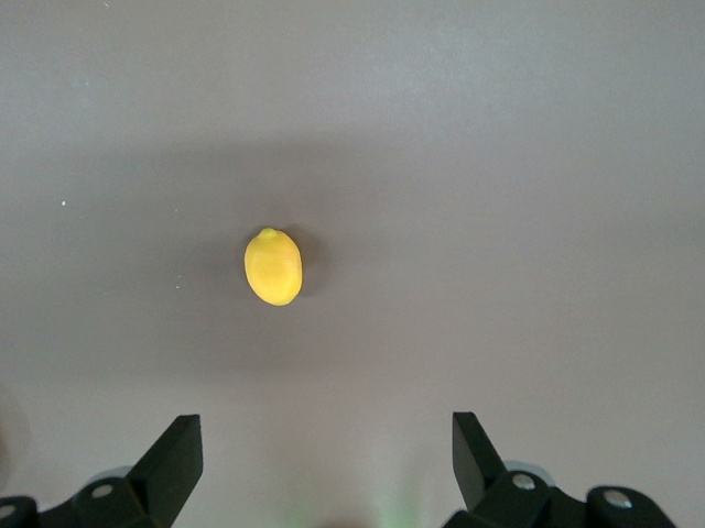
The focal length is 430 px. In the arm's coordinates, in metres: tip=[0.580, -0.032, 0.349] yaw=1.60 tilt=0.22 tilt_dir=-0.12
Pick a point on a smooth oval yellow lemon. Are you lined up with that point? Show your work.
Smooth oval yellow lemon: at (272, 257)
Where the gripper would land: (351, 218)
Offset right in the picture ≈ -0.085 m
Offset up in the picture ≈ -0.033 m
Picture right, in the arm's axes = (cos(yaw), sin(yaw)) = (cos(1.60), sin(1.60)) = (-0.029, 1.000)
Picture up, in the arm's axes = (-sin(yaw), cos(yaw)) = (-1.000, -0.029)
Move = offset right × picture right + offset up × picture up = -0.085 × (-0.029, 1.000) + (-0.033) × (-1.000, -0.029) = (0.035, -0.084) m
New position = tip + move = (0.580, -0.032) + (0.035, -0.084) = (0.615, -0.116) m
Length of the move = √(0.035² + (-0.084)²) = 0.091 m
Lined up (within 0.02 m)? 0.091 ≥ 0.02, so no
